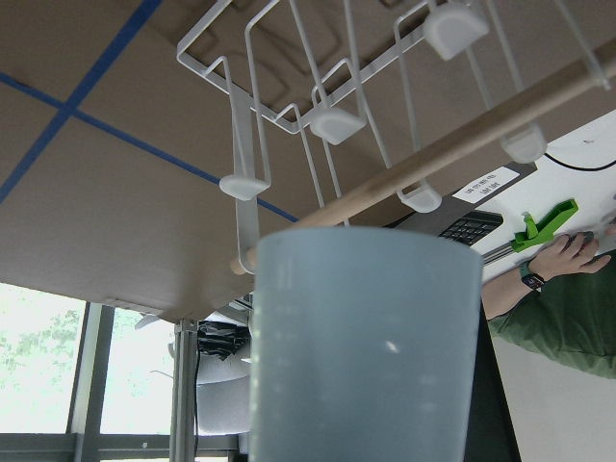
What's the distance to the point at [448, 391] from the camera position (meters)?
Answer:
It's 0.112 m away.
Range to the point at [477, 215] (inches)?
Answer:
Somewhere near 31.7 in.
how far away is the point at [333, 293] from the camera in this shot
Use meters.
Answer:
The camera is 0.107 m from the point at [333, 293].
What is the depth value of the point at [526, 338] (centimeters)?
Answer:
The depth is 110.3 cm.
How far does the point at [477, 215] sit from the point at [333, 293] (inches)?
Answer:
roughly 30.0 in
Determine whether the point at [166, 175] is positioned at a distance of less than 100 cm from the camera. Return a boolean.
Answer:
true
